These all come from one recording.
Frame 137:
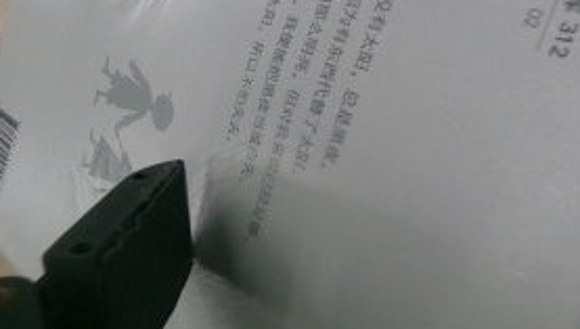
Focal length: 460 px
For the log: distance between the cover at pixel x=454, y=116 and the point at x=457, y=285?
about 0.025 m
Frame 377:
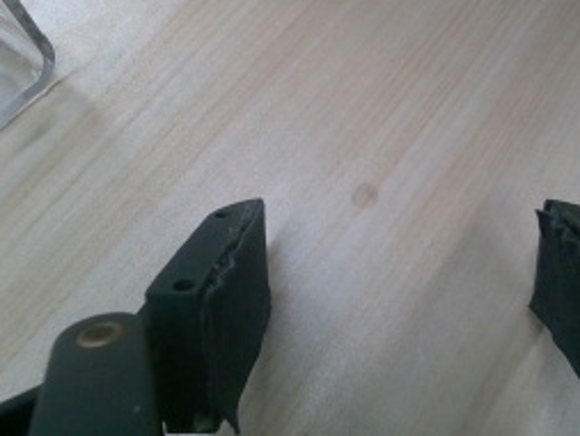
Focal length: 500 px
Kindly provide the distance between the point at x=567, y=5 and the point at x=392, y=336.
about 0.109 m
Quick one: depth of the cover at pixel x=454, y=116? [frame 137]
about 0.067 m
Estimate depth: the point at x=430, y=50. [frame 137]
about 0.071 m
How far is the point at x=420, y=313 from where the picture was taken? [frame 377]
about 0.105 m
